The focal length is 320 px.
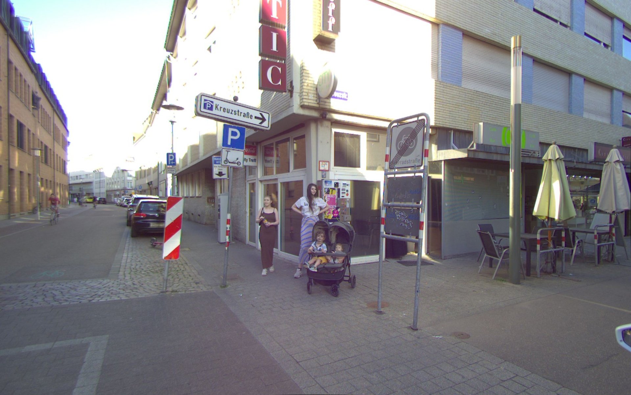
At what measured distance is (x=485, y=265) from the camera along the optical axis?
726 centimetres

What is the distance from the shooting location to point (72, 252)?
835cm

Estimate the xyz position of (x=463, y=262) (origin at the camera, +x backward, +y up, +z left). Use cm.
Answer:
(-759, -141, -341)

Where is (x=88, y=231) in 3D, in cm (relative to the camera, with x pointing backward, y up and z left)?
(-1313, -124, 929)

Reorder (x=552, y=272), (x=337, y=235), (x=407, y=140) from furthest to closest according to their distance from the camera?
(x=552, y=272)
(x=337, y=235)
(x=407, y=140)

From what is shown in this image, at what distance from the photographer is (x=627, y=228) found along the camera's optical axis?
15.4m

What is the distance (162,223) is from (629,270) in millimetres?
9497

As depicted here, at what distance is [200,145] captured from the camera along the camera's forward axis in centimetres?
1495

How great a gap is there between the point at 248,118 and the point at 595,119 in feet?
44.6

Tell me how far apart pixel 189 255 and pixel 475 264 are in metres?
7.22

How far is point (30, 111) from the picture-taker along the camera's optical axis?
29.6 metres

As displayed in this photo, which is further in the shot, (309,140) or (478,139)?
(478,139)

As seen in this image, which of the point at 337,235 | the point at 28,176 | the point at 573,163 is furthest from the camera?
the point at 28,176

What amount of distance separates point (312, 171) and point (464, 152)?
12.0 ft

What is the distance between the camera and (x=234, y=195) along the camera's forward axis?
38.3 ft

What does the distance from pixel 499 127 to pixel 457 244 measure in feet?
10.1

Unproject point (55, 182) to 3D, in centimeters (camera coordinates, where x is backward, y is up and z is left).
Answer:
(-4527, 230, 3673)

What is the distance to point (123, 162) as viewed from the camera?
76.7 m

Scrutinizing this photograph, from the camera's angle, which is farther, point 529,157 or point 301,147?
point 529,157

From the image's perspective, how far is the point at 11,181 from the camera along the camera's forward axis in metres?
24.1

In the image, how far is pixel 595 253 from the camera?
8532 millimetres

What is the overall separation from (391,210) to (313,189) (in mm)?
2271
